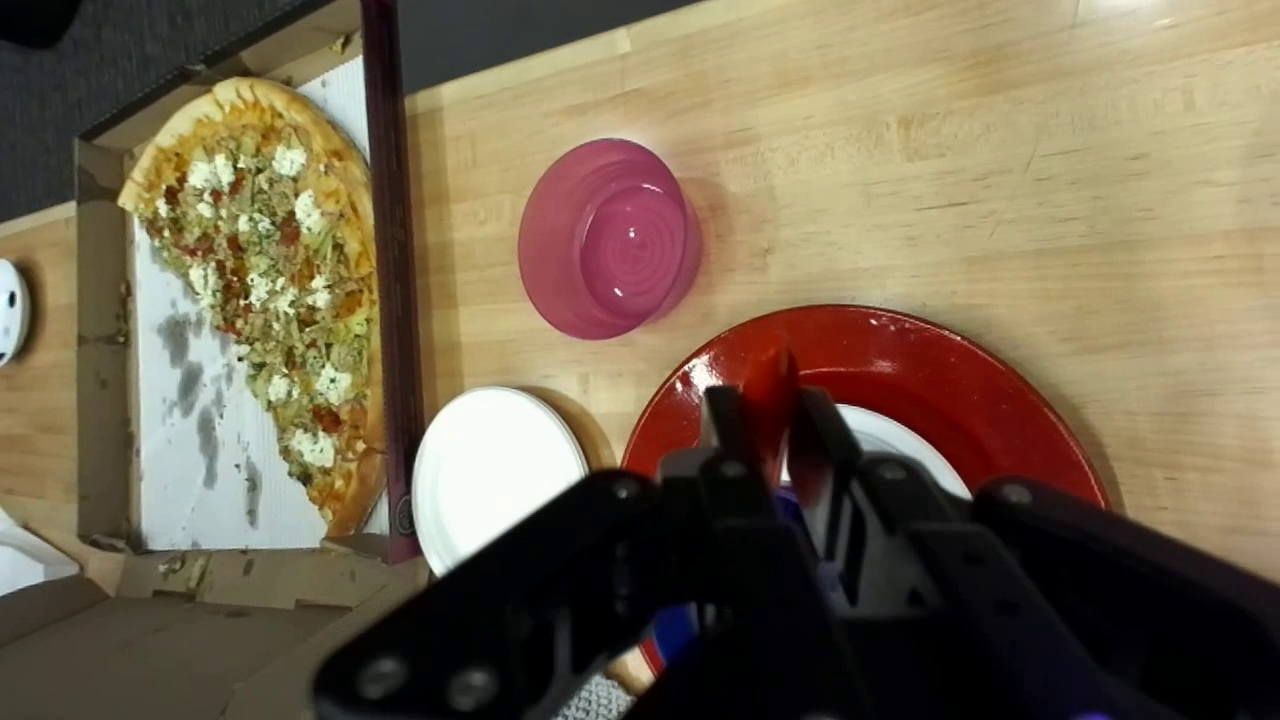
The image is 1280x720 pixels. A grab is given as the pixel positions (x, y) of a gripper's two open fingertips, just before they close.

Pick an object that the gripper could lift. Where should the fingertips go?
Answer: [[660, 273], [729, 291]]

